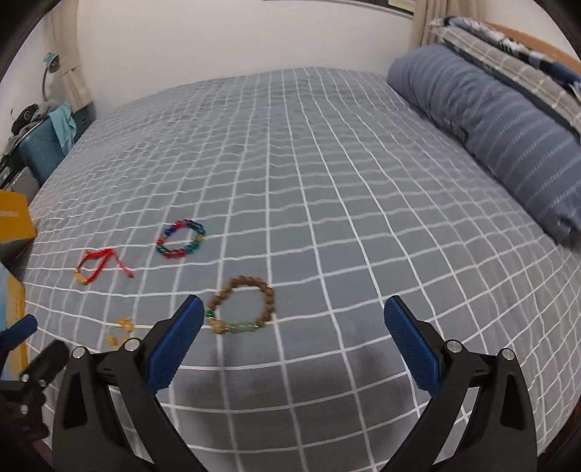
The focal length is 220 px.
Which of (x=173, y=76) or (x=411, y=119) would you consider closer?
(x=411, y=119)

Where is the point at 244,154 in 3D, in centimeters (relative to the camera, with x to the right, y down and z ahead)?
(-9.8, -15.6, 39.9)

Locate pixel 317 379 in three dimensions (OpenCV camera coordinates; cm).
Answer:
(1.7, 11.1, 14.7)

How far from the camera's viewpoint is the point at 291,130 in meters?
0.473

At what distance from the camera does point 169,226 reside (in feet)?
0.871

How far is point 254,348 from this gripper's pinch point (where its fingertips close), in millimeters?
74

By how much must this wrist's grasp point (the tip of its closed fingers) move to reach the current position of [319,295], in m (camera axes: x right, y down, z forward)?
(0.020, 0.018, 0.068)

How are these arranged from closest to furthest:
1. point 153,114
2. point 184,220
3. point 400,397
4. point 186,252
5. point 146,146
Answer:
point 400,397 → point 186,252 → point 184,220 → point 146,146 → point 153,114

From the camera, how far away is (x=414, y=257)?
224mm

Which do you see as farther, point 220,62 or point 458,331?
point 220,62

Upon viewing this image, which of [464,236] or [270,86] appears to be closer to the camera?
[464,236]

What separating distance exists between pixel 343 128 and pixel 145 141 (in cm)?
55.9

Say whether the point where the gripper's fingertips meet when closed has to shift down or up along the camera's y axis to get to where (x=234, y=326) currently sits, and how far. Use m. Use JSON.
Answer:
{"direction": "down", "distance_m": 0.040}

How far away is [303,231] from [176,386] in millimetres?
207

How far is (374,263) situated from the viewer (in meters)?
0.220

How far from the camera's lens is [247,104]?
61.9 cm

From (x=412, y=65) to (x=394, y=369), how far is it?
87.7 cm

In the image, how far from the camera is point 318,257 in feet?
0.746

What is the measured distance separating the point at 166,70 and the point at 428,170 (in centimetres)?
111.3

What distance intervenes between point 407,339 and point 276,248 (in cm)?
17.2

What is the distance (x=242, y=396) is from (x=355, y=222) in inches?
8.71

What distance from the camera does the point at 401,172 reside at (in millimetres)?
356

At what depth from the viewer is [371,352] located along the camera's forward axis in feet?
0.525

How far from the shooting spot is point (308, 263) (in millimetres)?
222

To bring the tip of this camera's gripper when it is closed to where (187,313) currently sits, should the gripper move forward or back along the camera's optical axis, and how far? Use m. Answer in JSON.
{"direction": "back", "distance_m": 0.038}

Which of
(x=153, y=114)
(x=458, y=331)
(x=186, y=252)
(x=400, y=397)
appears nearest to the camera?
(x=400, y=397)

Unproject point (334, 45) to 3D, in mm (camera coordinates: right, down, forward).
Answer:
(172, -852, 720)
